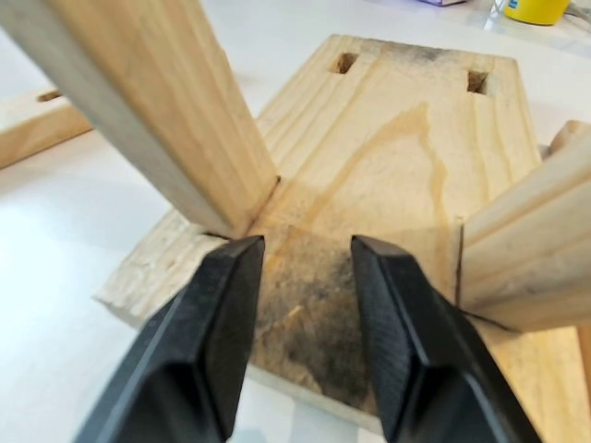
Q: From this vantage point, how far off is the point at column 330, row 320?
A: 3.6 inches from the camera.
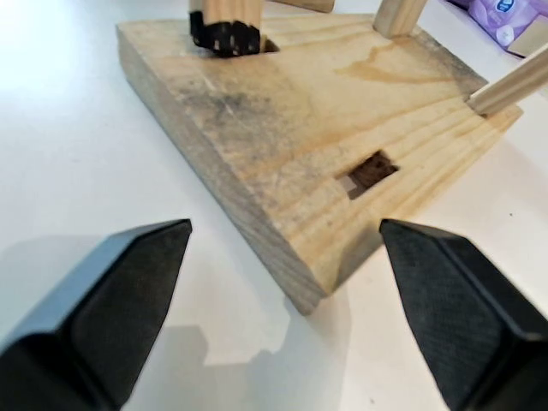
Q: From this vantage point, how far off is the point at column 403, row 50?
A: 7.6 inches from the camera.
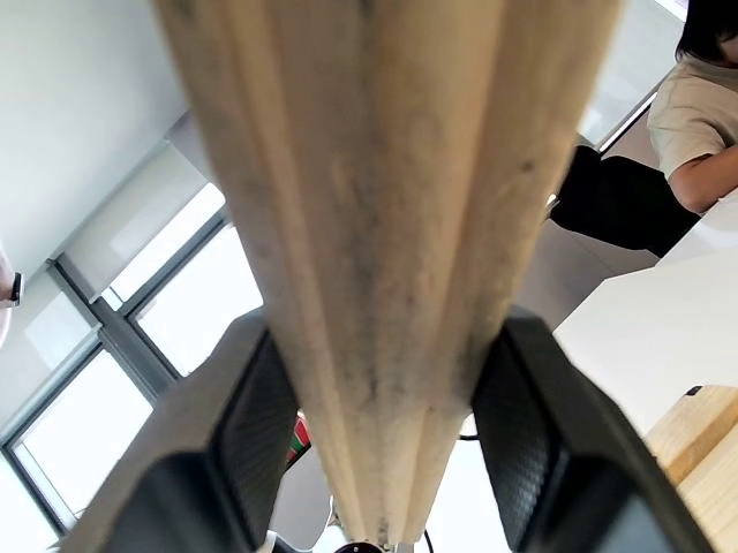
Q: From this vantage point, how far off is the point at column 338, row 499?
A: 4.6 inches from the camera.
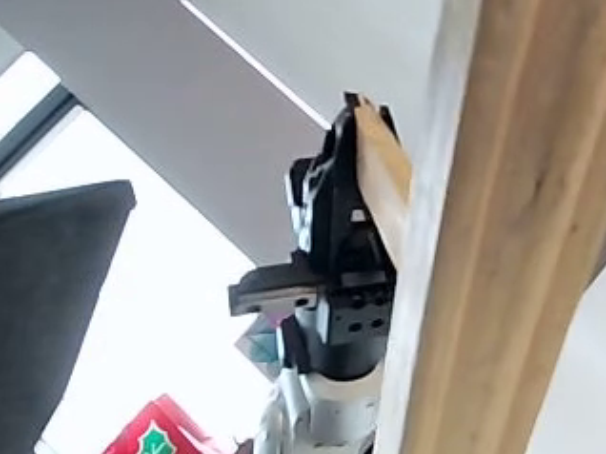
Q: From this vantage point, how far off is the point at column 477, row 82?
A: 3.0 inches from the camera.
